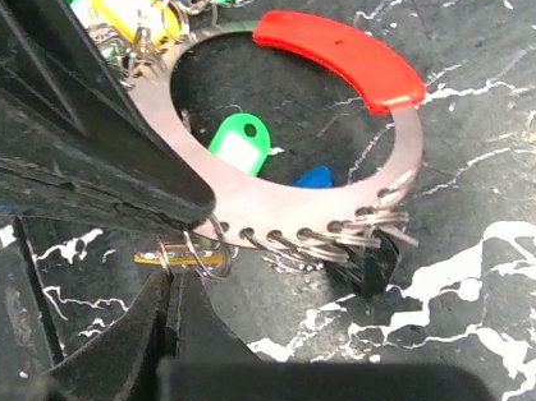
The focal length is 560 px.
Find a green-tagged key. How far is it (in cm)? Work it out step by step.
Pixel: (239, 144)
Edge pixels: (218, 127), (268, 154)
Size in the image = sqrt((268 - 218)**2 + (154 - 127)**2) = 57 px
Real size ~ 2.1 cm
Depth = focal length * real size / size in the image = 560 * 2.1 / 57 = 20.6 cm
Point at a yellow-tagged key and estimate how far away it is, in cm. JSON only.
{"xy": [127, 4], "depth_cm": 22.7}
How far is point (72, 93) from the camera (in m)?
0.13
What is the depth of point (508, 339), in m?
0.19
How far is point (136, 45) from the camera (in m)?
0.22
